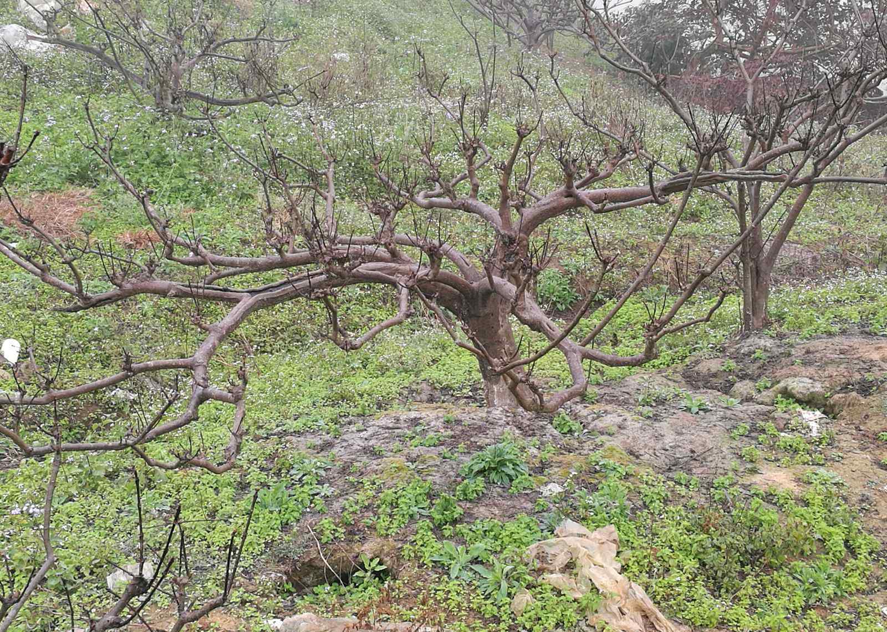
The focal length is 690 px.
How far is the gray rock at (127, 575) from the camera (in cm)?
406.6
